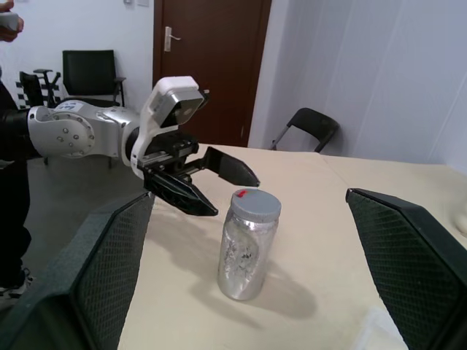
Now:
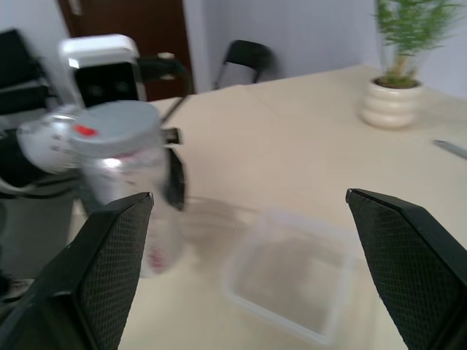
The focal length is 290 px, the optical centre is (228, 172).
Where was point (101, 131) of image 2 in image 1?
moved
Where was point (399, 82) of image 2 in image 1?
out of view
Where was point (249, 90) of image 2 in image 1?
[325, 162]
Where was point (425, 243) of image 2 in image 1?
on the gripper
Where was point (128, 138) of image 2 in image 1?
moved
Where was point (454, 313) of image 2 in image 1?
on the gripper
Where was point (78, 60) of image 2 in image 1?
moved
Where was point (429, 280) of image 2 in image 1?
on the gripper
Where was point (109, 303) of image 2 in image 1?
on the gripper
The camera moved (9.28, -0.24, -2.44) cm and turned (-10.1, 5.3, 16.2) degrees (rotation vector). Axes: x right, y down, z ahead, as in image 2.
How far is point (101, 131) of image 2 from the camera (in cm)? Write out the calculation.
Match in image 1: it moved, so can't triangulate
Depth by eye: about 16.2 cm
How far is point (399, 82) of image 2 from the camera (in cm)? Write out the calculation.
Match in image 1: out of view, so can't triangulate
Depth by eye: about 57.1 cm
